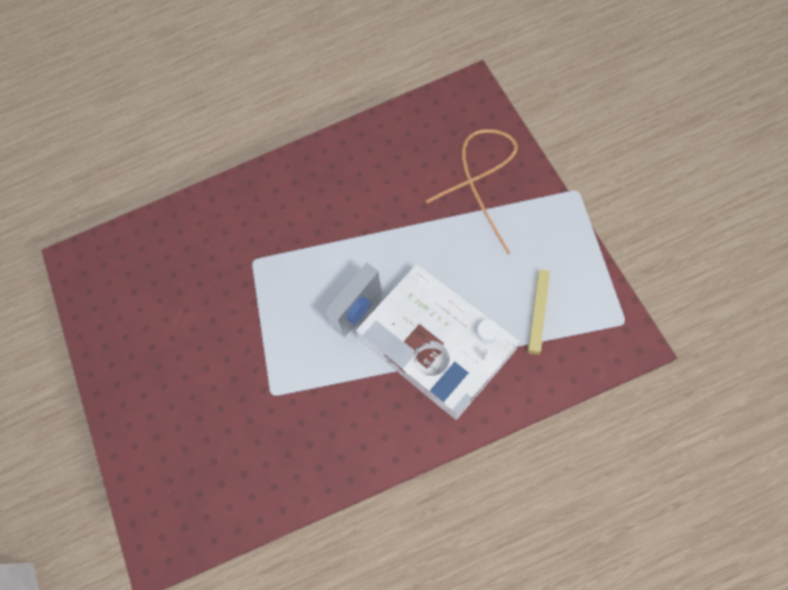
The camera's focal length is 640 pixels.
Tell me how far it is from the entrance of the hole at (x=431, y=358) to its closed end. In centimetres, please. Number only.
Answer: 3.4
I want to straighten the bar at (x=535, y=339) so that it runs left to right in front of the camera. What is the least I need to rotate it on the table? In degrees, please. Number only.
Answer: 79
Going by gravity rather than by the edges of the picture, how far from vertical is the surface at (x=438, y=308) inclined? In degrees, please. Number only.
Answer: 90
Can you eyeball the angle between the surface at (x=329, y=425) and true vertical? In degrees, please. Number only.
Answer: 90
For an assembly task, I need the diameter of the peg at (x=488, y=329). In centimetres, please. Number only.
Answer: 3.0
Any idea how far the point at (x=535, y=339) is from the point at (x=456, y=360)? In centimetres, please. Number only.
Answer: 13.0
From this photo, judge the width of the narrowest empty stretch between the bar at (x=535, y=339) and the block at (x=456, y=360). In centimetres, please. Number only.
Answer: 1.8
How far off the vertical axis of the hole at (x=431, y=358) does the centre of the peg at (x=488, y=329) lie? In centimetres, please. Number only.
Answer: 9.0
